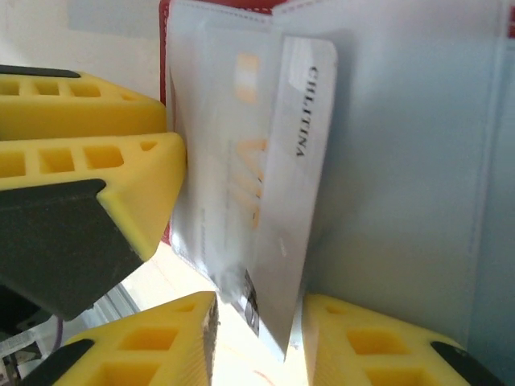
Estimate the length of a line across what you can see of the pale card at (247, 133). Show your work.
Physical span ≈ 8.8 cm
Edge pixels: (221, 296), (265, 28)
Span in the image = √((265 − 221)² + (296 − 28)²) = 272 px
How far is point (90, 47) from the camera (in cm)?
17.5
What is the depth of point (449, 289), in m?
0.069
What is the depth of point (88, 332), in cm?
6.6
